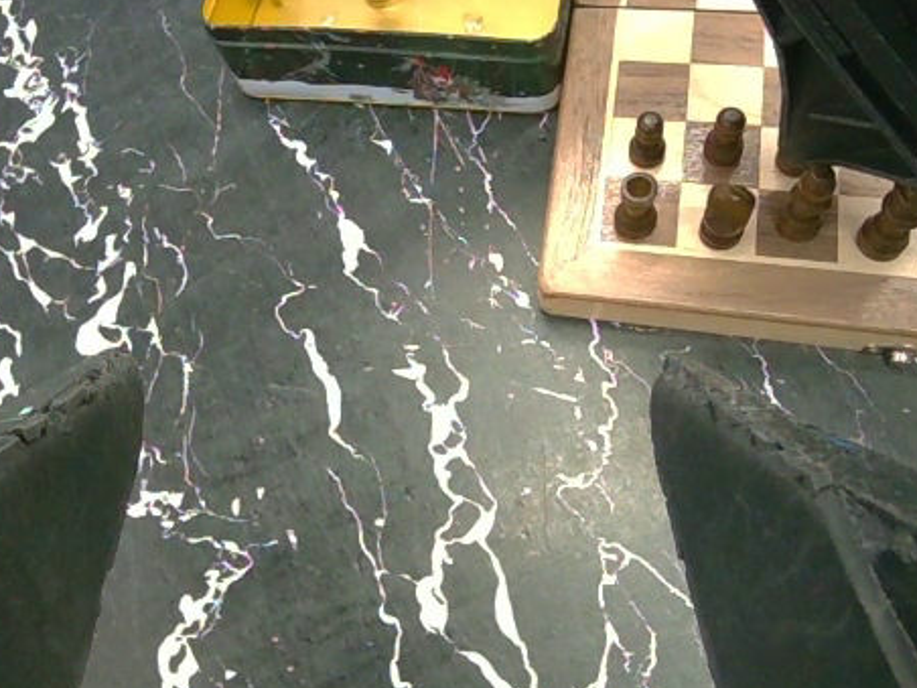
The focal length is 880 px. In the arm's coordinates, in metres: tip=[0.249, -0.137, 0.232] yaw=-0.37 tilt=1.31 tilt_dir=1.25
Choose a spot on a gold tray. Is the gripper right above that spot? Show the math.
Gold tray: at (396, 47)
Going straight down, the gripper lands at: (494, 540)
Offset right in the picture ≈ -0.032 m
Offset up in the picture ≈ 0.206 m
Picture right, in the arm's axes = (cos(yaw), sin(yaw)) = (cos(-0.37), sin(-0.37)) = (0.932, -0.362)
Picture up, in the arm's axes = (-sin(yaw), cos(yaw)) = (0.362, 0.932)
Move = offset right × picture right + offset up × picture up = -0.032 × (0.932, -0.362) + 0.206 × (0.362, 0.932) = (0.045, 0.204) m
Target = tip + move = (0.249, -0.137) + (0.045, 0.204) = (0.294, 0.067) m
Distance to move = √(0.045² + 0.204²) = 0.209 m
Lined up (within 0.02 m)? 0.209 ≥ 0.02, so no
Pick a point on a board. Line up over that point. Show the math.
Board: at (883, 311)
Going straight down, the gripper lands at: (494, 540)
Offset right in the picture ≈ 0.152 m
Offset up in the picture ≈ 0.076 m
Picture right, in the arm's axes = (cos(yaw), sin(yaw)) = (cos(-0.37), sin(-0.37)) = (0.932, -0.362)
Picture up, in the arm's axes = (-sin(yaw), cos(yaw)) = (0.362, 0.932)
Move = offset right × picture right + offset up × picture up = 0.152 × (0.932, -0.362) + 0.076 × (0.362, 0.932) = (0.169, 0.016) m
Target = tip + move = (0.249, -0.137) + (0.169, 0.016) = (0.418, -0.121) m
Distance to move = √(0.169² + 0.016²) = 0.170 m
Lined up already (within 0.02 m)? 0.170 ≥ 0.02, so no
